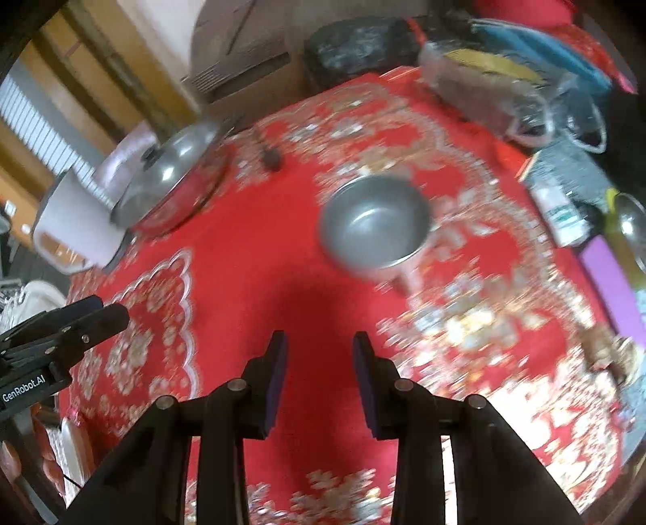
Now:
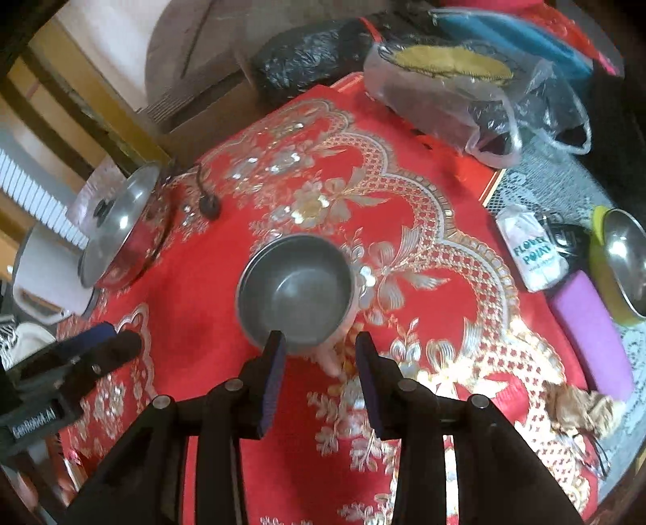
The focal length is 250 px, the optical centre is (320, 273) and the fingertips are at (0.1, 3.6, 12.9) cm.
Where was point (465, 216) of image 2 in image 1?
[507, 185]
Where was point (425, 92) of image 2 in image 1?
[475, 85]
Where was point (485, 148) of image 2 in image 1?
[524, 133]
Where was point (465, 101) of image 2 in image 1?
[509, 96]
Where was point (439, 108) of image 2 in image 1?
[486, 100]
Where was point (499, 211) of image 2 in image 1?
[533, 185]
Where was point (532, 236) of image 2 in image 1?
[560, 204]
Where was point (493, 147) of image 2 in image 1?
[531, 132]
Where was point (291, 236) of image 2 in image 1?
[373, 177]
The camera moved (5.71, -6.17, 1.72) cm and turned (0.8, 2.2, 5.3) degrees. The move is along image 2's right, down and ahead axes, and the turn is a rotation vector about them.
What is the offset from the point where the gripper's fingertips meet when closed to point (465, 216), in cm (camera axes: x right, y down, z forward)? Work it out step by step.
Match in image 1: (507, 185)
Lens distortion: too large to triangulate
Estimated depth ≈ 20.9 cm
Right of the camera ≈ 14.1 cm
Down from the camera ≈ -5.6 cm
Offset = (right, down, depth) − fingertips = (14.1, -5.6, 20.9) − (0.1, 3.6, 12.9) = (14.0, -9.2, 8.0) cm
Between the fingers? no
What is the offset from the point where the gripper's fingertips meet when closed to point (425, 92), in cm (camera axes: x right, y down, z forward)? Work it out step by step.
Match in image 1: (475, 85)
Lens distortion: too large to triangulate
Estimated depth ≈ 19.6 cm
Right of the camera ≈ 11.2 cm
Down from the camera ≈ -19.4 cm
Offset = (right, down, depth) − fingertips = (11.2, -19.4, 19.6) − (0.1, 3.6, 12.9) = (11.1, -23.0, 6.7) cm
Between the fingers? no
